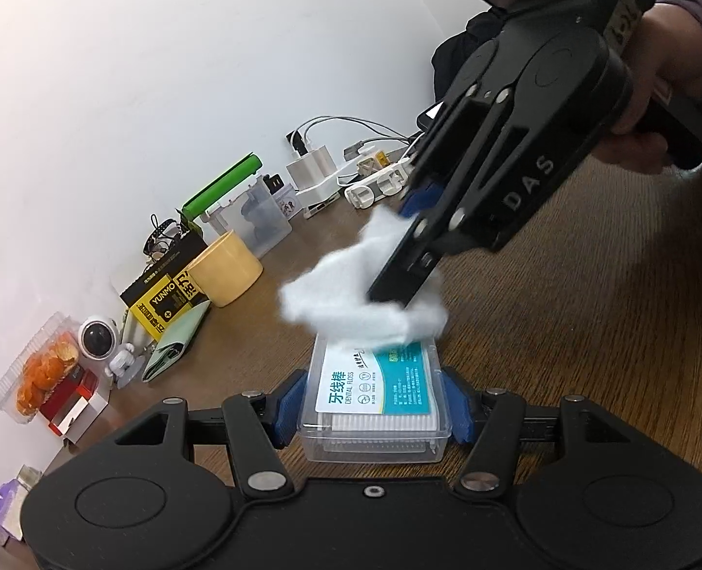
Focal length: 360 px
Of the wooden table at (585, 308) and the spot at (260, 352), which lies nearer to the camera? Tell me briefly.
The wooden table at (585, 308) is the nearer one.
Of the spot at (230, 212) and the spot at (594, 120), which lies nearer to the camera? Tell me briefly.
The spot at (594, 120) is the nearer one.
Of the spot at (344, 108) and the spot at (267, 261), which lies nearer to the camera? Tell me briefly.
The spot at (267, 261) is the nearer one.
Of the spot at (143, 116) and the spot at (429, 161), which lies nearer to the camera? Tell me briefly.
The spot at (429, 161) is the nearer one.
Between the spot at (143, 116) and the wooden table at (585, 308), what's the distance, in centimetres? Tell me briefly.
Approximately 82.2 centimeters.
